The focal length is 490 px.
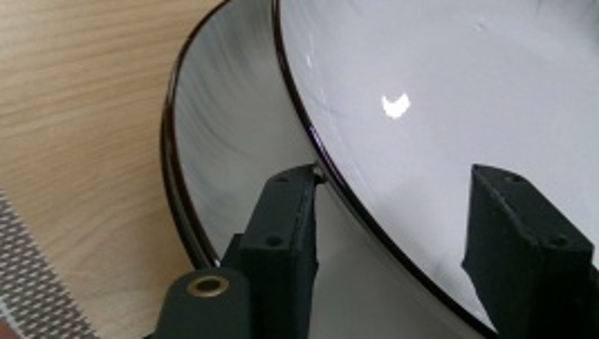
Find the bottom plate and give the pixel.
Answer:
(223, 135)

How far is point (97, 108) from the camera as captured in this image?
16.3cm

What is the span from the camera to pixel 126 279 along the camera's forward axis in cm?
13.1

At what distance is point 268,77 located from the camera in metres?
0.154

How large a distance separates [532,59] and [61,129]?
0.569 feet

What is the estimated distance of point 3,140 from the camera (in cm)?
14.6

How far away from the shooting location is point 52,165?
0.478ft

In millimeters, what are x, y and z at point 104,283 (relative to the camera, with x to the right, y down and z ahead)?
(-49, 29, 129)

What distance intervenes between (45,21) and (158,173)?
0.243ft

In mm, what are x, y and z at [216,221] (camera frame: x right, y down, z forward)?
(-18, 12, 112)

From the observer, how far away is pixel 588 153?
0.570ft

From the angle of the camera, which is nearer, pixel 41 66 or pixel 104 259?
pixel 104 259

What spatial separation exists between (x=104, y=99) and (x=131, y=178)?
33 millimetres

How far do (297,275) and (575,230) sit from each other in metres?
0.043

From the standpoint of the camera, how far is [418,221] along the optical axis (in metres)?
0.138

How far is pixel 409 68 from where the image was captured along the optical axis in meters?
0.174

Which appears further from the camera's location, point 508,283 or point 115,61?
point 115,61
